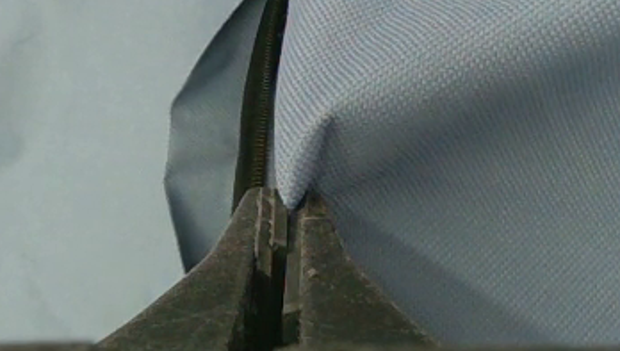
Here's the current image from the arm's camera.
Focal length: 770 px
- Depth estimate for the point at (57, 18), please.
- About 31.1 cm.
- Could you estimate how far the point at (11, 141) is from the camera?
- About 32.4 cm.
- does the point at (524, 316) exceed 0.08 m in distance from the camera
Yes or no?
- Yes.
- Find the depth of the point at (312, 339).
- About 8.1 cm.
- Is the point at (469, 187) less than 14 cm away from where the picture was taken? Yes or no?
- No.
